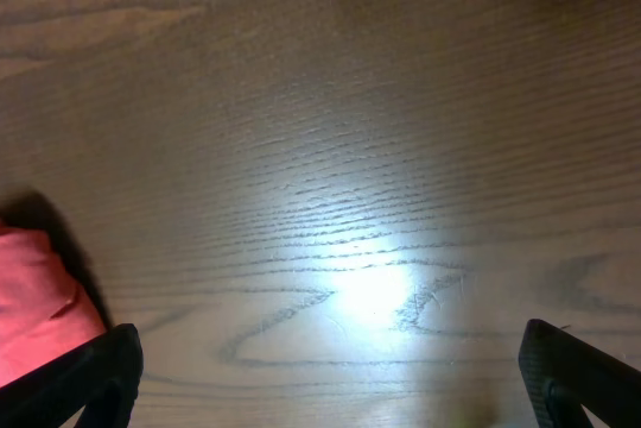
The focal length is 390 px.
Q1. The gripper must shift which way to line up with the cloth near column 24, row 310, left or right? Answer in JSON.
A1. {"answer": "left"}

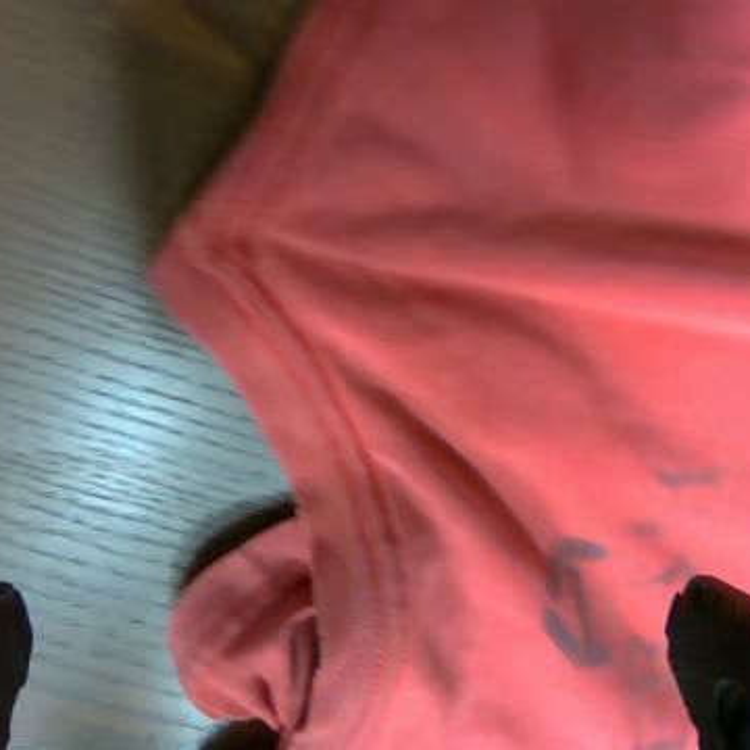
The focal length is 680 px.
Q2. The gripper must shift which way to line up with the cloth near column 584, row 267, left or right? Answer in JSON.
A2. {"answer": "right"}

